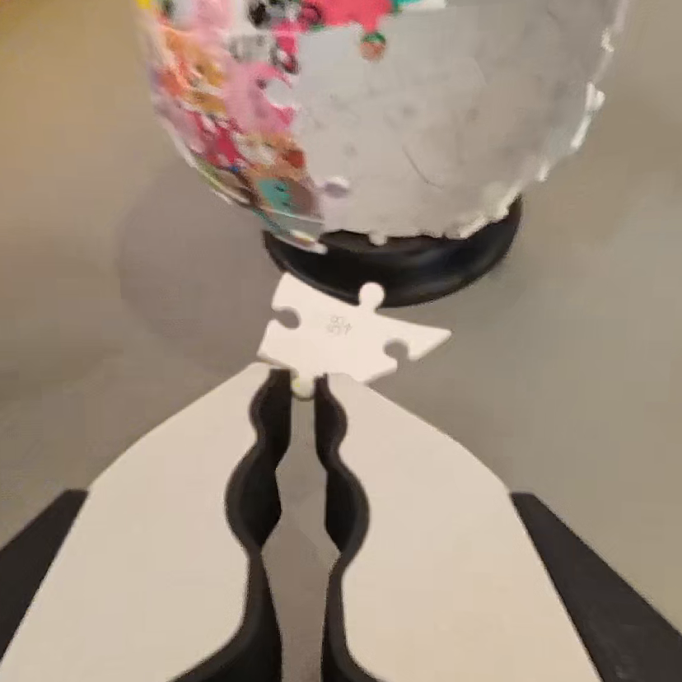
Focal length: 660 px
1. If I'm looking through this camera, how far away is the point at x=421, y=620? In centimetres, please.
Roughly 7.2 centimetres.
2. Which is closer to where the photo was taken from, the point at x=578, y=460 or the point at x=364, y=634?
The point at x=364, y=634, I think.
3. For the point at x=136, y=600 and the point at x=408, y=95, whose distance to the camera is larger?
The point at x=408, y=95 lies farther out.
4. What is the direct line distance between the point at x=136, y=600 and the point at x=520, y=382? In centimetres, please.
Roughly 15.0 centimetres in a straight line.
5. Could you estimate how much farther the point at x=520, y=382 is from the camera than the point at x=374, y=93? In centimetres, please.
by 5.3 centimetres
